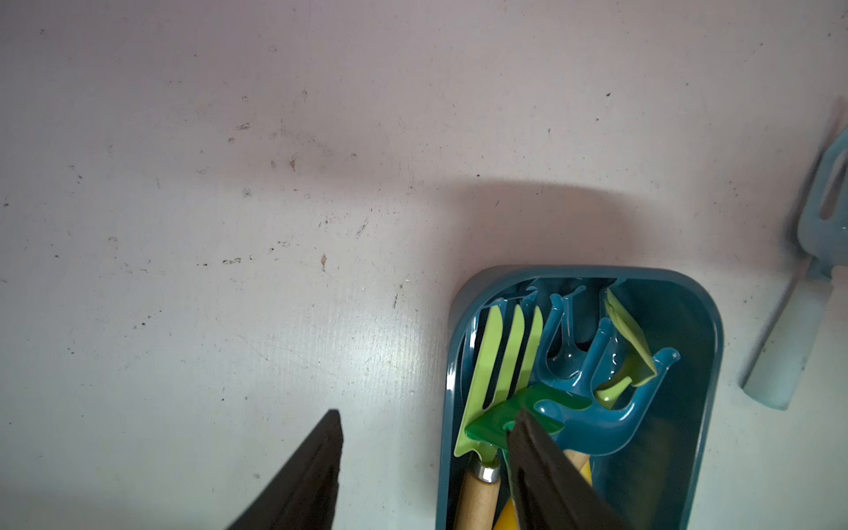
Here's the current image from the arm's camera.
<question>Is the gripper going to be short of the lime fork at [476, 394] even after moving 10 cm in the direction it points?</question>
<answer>Nope</answer>
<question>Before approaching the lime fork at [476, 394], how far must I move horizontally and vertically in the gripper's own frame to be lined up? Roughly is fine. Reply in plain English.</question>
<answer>Aligning the claw with the lime fork at [476, 394] in the gripper's frame takes 3 cm right and 6 cm down.</answer>
